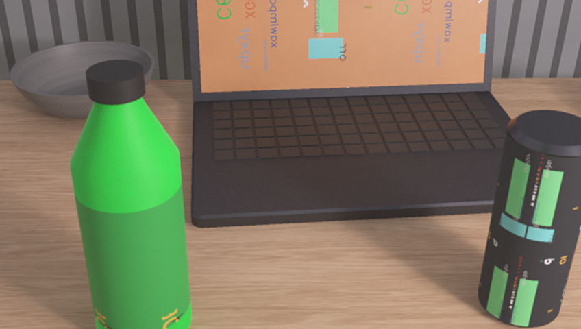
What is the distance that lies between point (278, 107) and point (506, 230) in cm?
32.0

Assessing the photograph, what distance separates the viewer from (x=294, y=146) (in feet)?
2.150

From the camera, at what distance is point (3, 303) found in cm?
49.4

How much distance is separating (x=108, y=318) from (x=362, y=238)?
0.202 metres

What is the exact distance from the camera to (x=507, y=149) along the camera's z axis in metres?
0.434

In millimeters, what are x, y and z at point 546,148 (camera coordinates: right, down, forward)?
(142, -9, 412)

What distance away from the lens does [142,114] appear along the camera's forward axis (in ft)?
1.311

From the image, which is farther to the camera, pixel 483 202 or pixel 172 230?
pixel 483 202

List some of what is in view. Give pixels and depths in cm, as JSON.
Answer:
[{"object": "laptop", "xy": [342, 110], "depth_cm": 71.5}, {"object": "bottle", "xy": [130, 206], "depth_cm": 40.2}, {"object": "bowl", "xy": [70, 74], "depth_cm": 77.7}, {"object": "can", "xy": [534, 219], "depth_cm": 43.3}]

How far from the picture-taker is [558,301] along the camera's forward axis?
47.0cm

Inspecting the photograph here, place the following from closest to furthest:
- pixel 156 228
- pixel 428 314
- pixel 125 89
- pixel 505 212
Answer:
pixel 125 89
pixel 156 228
pixel 505 212
pixel 428 314

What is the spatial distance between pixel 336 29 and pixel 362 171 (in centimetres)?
17.4

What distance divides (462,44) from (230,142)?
0.851 feet

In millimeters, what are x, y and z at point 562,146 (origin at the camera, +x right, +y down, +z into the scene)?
(150, -10, 410)

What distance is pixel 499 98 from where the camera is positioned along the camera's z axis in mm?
772

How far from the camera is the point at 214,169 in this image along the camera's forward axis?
62.1 cm

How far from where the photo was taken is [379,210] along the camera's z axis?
0.575 metres

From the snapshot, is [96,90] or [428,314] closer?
[96,90]
